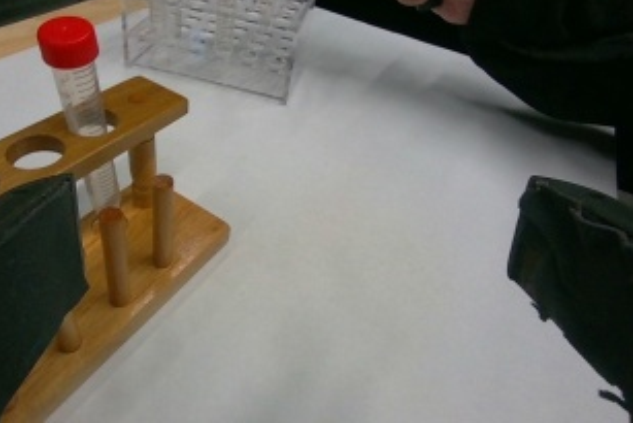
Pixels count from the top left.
What width must the gripper clear to close on the red cap at pixel 67,34? Use a full sentence.
The real-world width of the red cap at pixel 67,34 is close to 0.8 inches.
The red cap at pixel 67,34 — depth? Use a full sentence.
The camera is separated from the red cap at pixel 67,34 by 6.4 inches.
